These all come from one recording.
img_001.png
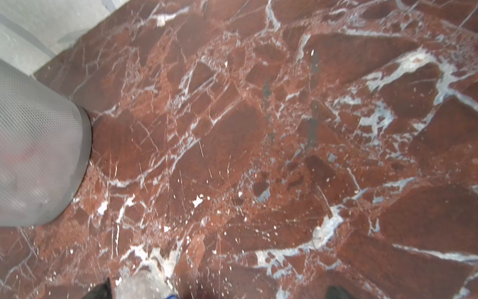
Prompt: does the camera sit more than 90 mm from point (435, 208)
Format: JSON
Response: {"estimate": true}

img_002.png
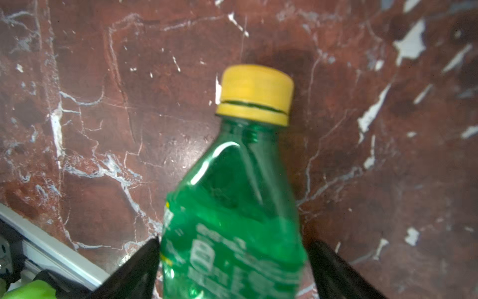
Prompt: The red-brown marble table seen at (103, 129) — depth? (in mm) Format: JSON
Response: {"estimate_mm": 121}

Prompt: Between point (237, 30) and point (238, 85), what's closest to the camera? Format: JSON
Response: {"estimate": "point (238, 85)"}

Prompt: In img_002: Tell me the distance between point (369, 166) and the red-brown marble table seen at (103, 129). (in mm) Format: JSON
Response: {"estimate_mm": 164}

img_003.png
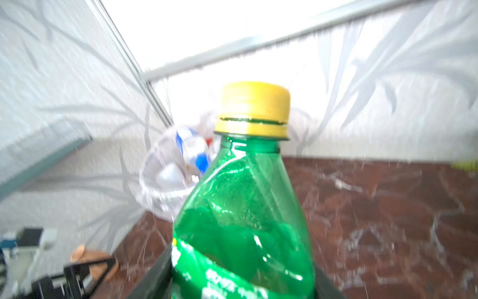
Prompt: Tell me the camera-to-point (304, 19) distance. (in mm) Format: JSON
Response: {"estimate_mm": 369}

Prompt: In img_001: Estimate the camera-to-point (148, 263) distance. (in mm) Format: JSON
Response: {"estimate_mm": 252}

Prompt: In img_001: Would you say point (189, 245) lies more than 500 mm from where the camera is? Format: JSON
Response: {"estimate": false}

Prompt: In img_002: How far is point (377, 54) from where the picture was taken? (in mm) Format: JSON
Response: {"estimate_mm": 70}

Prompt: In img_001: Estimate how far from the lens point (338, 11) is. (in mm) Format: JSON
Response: {"estimate_mm": 263}

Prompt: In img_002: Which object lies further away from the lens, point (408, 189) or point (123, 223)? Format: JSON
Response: {"estimate": "point (123, 223)"}

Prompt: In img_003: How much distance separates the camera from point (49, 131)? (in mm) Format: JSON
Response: {"estimate_mm": 511}

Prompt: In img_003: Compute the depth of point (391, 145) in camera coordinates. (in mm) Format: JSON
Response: {"estimate_mm": 478}

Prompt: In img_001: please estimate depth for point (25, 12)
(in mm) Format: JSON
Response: {"estimate_mm": 435}

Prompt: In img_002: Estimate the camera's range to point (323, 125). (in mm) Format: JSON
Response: {"estimate_mm": 81}

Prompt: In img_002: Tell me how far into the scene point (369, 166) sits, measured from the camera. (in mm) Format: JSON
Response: {"estimate_mm": 80}

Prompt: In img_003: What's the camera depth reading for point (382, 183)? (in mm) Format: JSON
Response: {"estimate_mm": 439}

